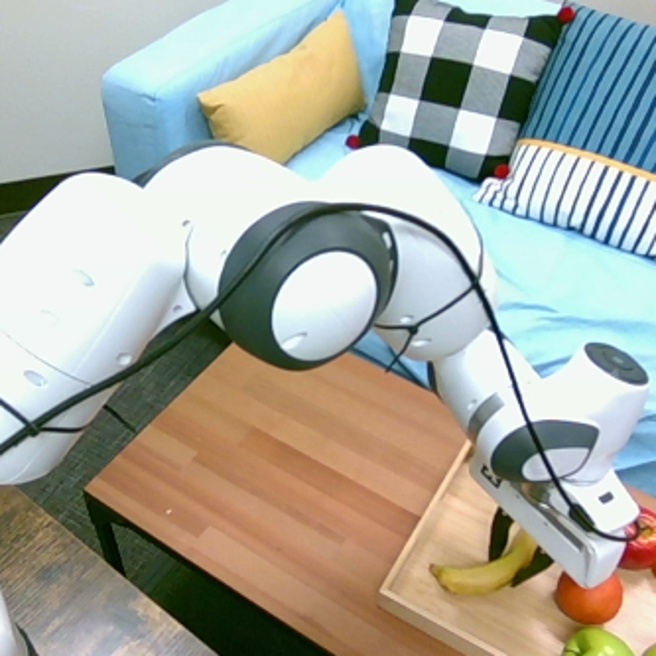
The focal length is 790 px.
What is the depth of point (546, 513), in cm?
88.6
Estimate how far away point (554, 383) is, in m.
0.76
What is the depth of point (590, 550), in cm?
83.7
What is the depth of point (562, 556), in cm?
87.5
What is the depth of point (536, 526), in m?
0.90
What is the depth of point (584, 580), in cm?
85.4
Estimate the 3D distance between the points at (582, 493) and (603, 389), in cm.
13.2
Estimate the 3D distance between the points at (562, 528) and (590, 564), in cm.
4.6
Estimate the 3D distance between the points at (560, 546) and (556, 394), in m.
0.22
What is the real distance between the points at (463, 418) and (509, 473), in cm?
7.2
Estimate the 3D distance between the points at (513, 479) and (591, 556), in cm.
15.6
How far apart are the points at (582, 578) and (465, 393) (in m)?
0.26
